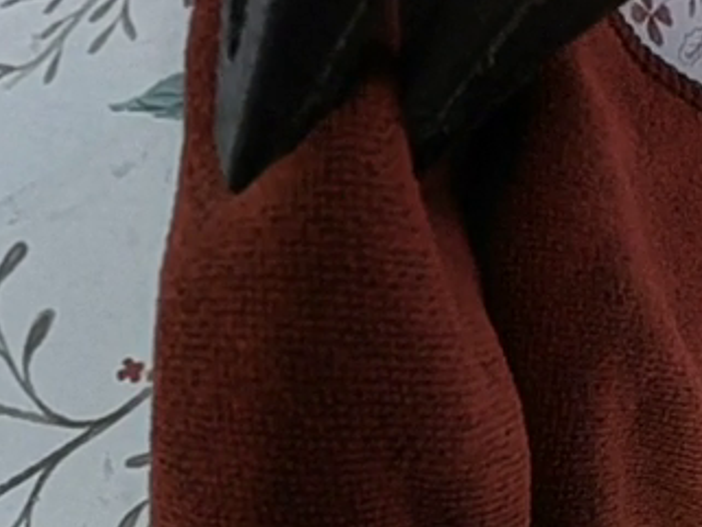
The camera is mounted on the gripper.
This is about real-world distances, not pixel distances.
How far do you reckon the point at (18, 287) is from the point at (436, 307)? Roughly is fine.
0.06 meters
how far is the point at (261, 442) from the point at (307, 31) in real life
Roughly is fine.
0.05 meters
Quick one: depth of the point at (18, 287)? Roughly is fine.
0.10 meters
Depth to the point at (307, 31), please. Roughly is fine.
0.07 meters
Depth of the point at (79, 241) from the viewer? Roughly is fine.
0.11 meters
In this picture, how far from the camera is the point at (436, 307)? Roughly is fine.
0.09 meters
